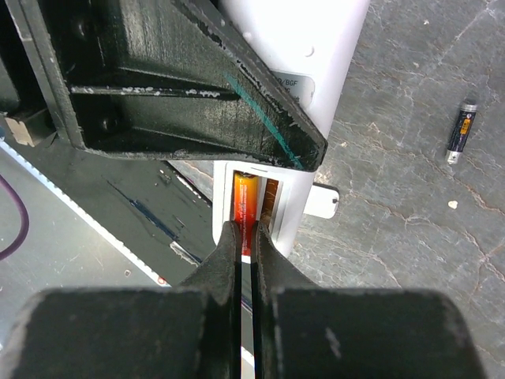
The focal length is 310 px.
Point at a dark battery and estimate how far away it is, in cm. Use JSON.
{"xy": [469, 106], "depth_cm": 20.8}
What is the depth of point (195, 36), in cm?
8.5
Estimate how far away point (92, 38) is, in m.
0.090
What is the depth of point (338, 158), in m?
0.252
